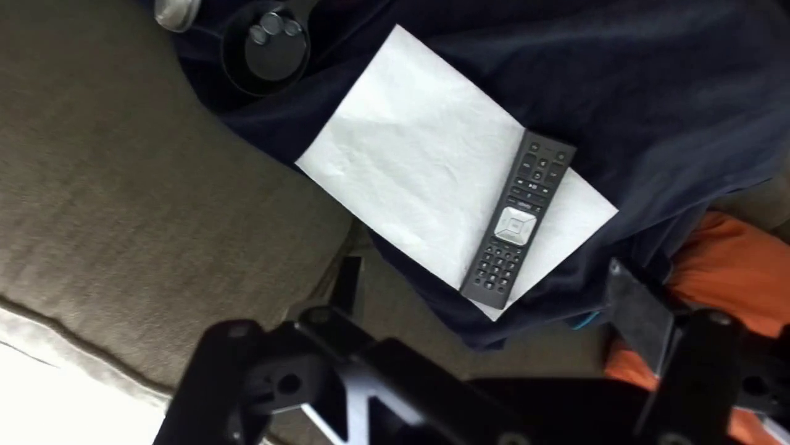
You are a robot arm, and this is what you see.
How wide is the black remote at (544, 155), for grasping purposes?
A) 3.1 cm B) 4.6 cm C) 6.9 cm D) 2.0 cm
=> B
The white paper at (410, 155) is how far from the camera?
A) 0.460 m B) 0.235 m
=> A
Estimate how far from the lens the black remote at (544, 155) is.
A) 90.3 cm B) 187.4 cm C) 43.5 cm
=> C
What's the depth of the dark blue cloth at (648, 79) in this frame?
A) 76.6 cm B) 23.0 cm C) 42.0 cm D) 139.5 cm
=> C
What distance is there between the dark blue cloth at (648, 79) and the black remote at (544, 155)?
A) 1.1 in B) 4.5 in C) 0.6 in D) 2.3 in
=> B
